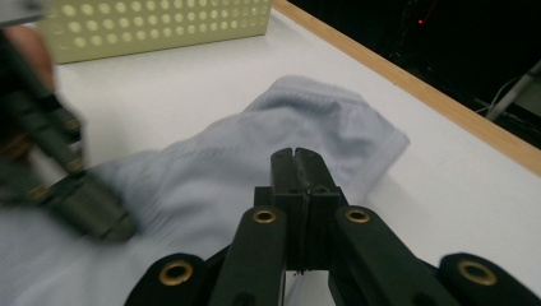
Input: Does the point at (133, 172) fall at a range of less than 120 mm from the camera? Write 1 for yes and 0 for no.
Output: 0
Input: Distance from camera to the point at (530, 116): does it exceed 800 mm? Write 1 for yes and 0 for no.
Output: 1
Input: Need depth of the point at (250, 217) from the camera. Measure in mm. Use a full sentence.
Output: The distance between the lens and the point at (250, 217) is 70 mm.
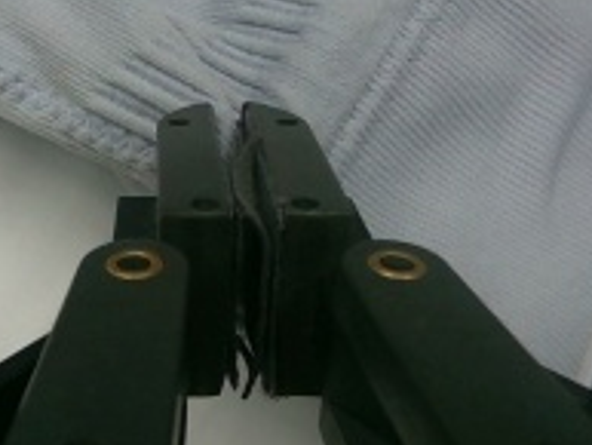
Input: Does the point at (553, 185) fall at a range of less than 60 mm from the camera? Write 1 for yes and 0 for no.
Output: 0
Input: Distance from camera to the point at (124, 173): does it exceed 300 mm? Write 1 for yes and 0 for no.
Output: 0
Input: Need depth of the point at (550, 136) from the camera. Measure in mm. Use a full sentence.
Output: The distance between the lens and the point at (550, 136) is 149 mm.
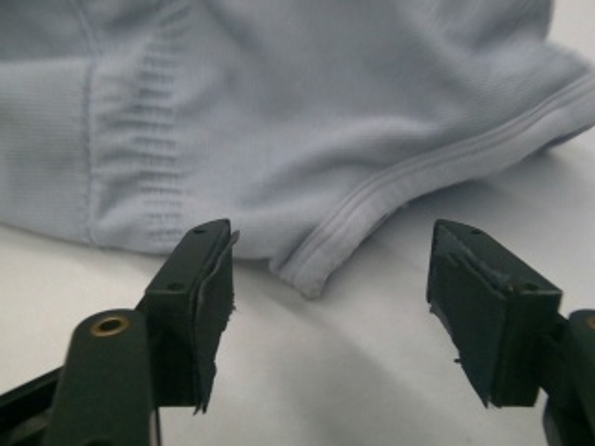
Input: Does the point at (244, 69) fall at a range of less than 300 mm from the camera? Write 1 for yes and 0 for no.
Output: 1
Input: Distance from camera to the point at (13, 270): does it exceed 300 mm? Write 1 for yes and 0 for no.
Output: 0
Input: Need depth of the point at (114, 186) from the camera. Measure in mm. Use a full sentence.
Output: The distance between the lens and the point at (114, 186) is 152 mm.
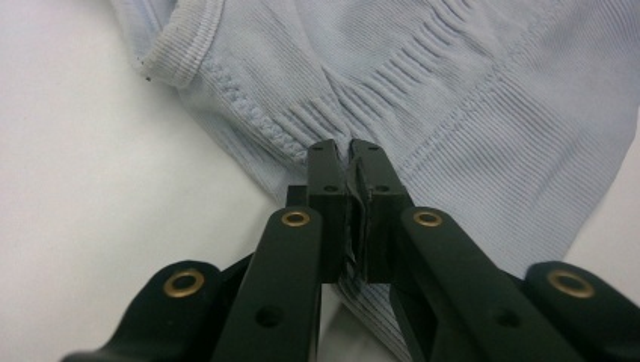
Input: Does the point at (49, 195) fall at a range of less than 52 mm from the camera? Write 1 for yes and 0 for no.
Output: 0
Input: Distance from camera to the point at (387, 217): does it exceed 200 mm? Write 1 for yes and 0 for no.
Output: 0
Input: Need depth of the point at (411, 23) from the camera. Measure in mm. Use a full sentence.
Output: The distance between the lens and the point at (411, 23) is 157 mm.
